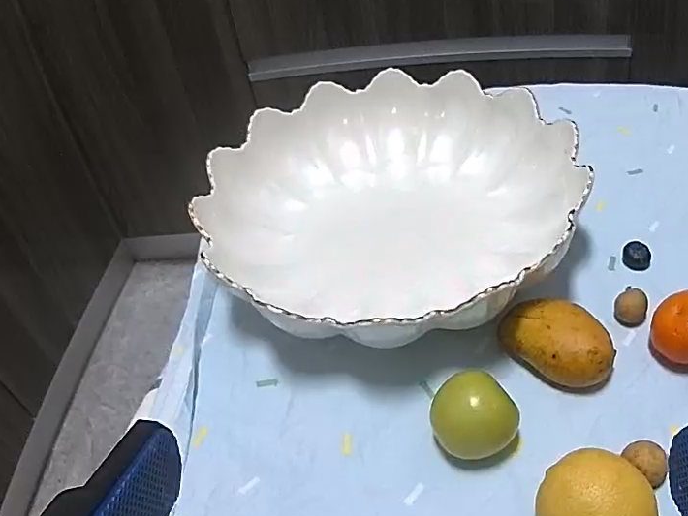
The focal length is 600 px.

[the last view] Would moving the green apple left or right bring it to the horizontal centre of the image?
Left.
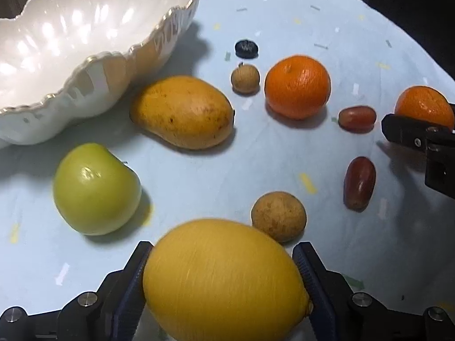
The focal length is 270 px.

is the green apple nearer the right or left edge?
Left.
